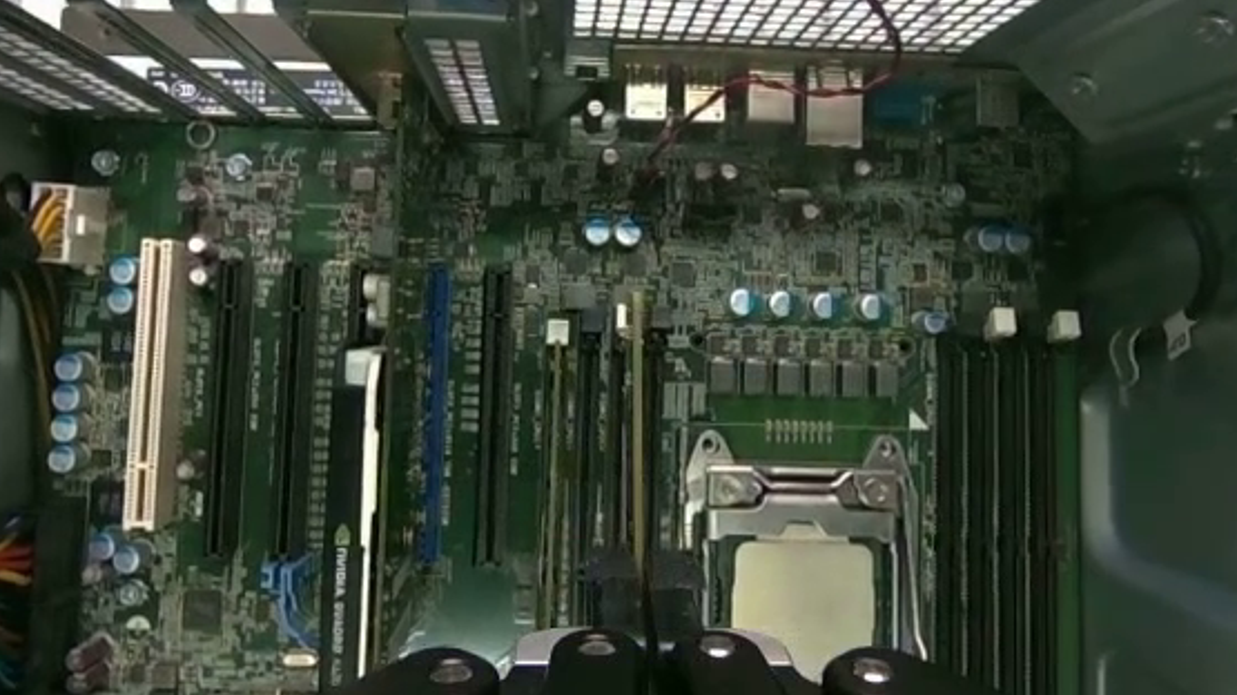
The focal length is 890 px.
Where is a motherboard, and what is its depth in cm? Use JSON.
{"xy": [411, 386], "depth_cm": 22.6}
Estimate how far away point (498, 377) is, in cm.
27.2
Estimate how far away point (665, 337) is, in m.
0.274
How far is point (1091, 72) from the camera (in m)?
0.218
